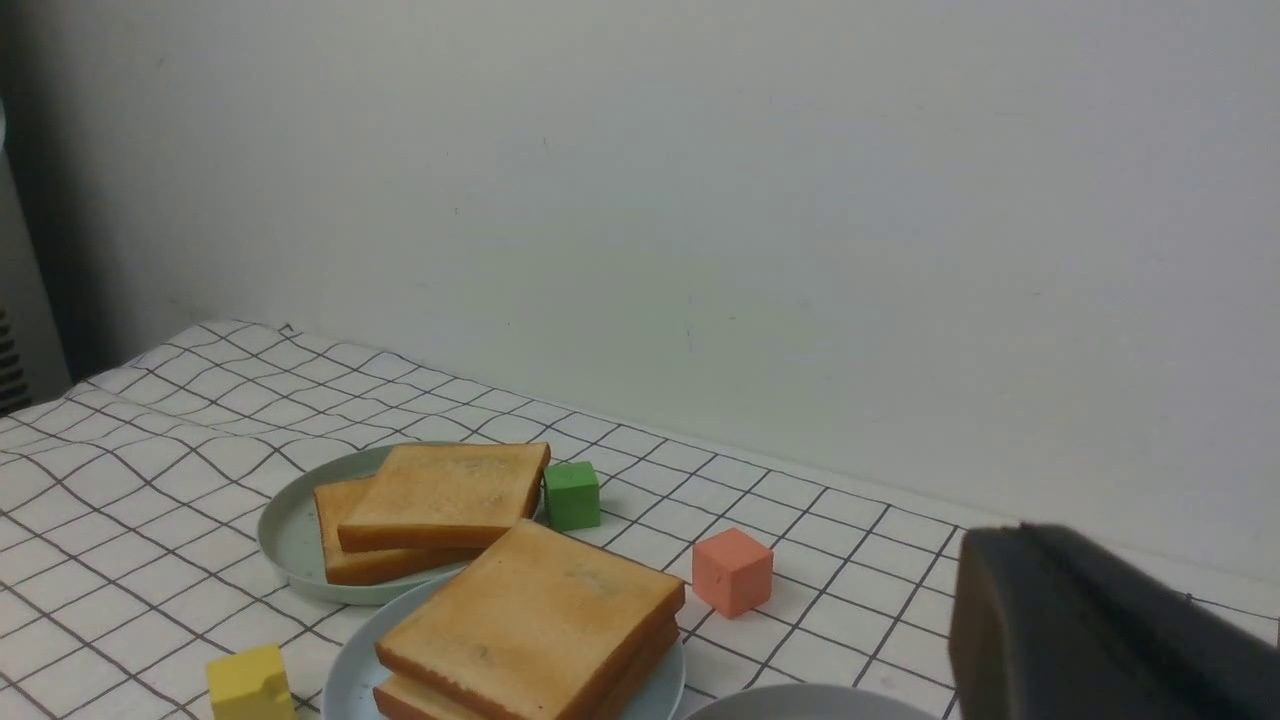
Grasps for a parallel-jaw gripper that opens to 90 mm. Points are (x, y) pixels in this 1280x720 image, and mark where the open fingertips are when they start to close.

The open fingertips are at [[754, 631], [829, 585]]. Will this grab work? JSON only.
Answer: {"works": false, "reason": "misses"}

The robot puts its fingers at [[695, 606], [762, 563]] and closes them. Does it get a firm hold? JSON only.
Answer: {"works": true}

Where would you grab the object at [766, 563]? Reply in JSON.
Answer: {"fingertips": [[686, 570], [753, 616]]}

